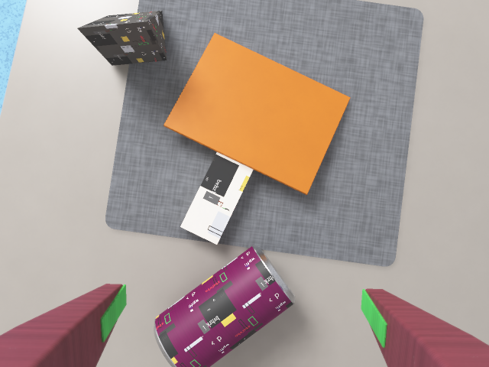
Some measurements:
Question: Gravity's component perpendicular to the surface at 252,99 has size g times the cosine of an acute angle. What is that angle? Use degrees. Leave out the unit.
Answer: 9

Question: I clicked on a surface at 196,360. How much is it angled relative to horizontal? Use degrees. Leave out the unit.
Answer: 28

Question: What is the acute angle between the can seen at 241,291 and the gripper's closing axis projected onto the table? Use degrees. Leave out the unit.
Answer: 37

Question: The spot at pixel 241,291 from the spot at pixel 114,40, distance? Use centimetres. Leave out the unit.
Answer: 25.3

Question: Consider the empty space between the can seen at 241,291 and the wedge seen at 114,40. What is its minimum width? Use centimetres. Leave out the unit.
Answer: 21.2

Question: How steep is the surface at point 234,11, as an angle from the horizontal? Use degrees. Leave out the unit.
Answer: 0

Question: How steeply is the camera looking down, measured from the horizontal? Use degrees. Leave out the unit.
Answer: 87

